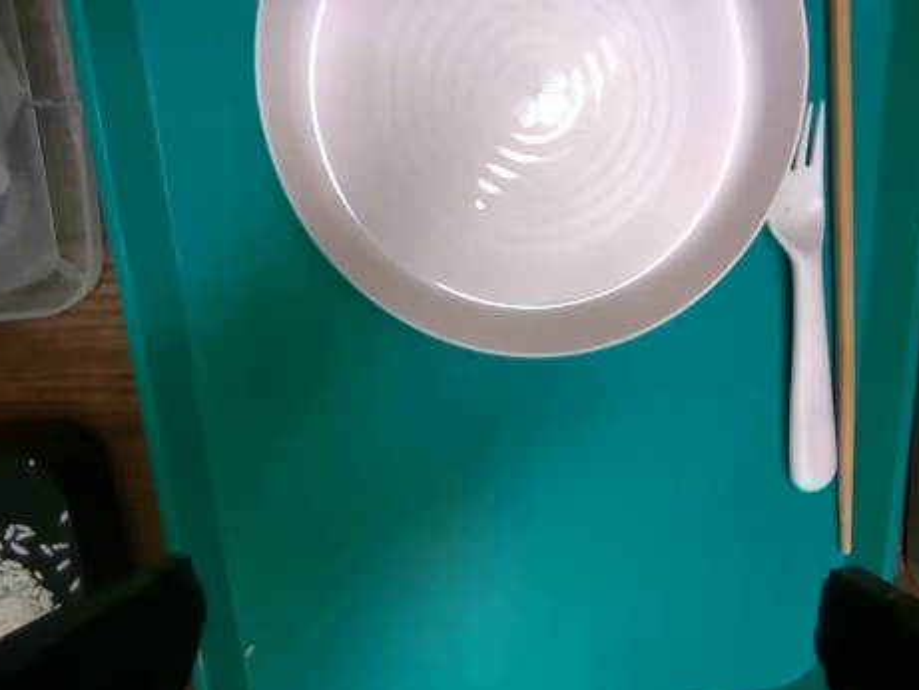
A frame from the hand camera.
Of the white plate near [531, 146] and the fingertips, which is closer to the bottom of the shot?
the fingertips

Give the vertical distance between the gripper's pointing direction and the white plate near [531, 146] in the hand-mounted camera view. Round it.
up 4 cm

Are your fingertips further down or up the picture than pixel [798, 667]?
up

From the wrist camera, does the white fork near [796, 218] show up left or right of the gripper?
right

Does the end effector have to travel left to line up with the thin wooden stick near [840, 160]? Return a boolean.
false

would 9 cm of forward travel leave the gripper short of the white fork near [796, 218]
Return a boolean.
true

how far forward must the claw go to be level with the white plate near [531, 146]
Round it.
18 cm

